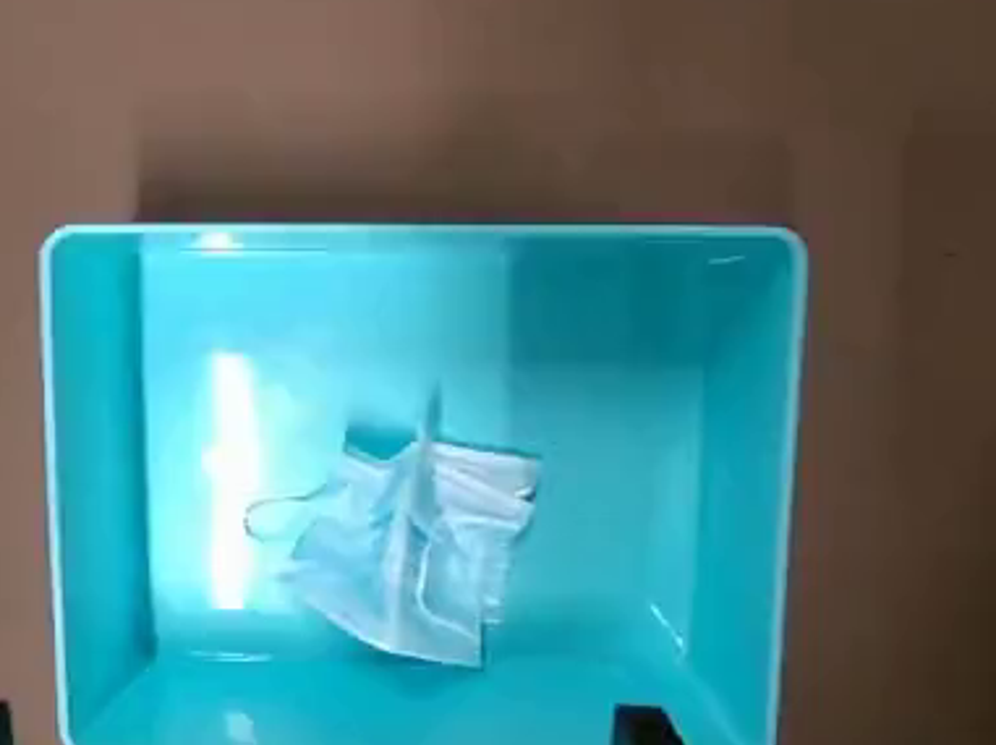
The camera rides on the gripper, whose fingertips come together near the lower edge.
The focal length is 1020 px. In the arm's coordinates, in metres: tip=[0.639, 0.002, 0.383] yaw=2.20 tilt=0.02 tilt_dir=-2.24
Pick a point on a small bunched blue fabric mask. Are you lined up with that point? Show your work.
Small bunched blue fabric mask: pixel (409, 550)
Going straight down, the gripper lands at: (373, 411)
Error right in the image ≈ 0.017 m
Error up in the image ≈ -0.060 m
Image right, in the arm's axes = (cos(yaw), sin(yaw)) = (cos(2.20), sin(2.20)) = (-0.589, 0.808)
Image up, in the arm's axes = (-sin(yaw), cos(yaw)) = (-0.808, -0.589)
Move = error right × image right + error up × image up = 0.017 × (-0.589, 0.808) + (-0.060) × (-0.808, -0.589) = (0.038, 0.049) m
New position = tip + move = (0.639, 0.002) + (0.038, 0.049) = (0.677, 0.051) m
Length of the move = √(0.038² + 0.049²) = 0.062 m
Lined up (within 0.02 m)? 0.062 ≥ 0.02, so no
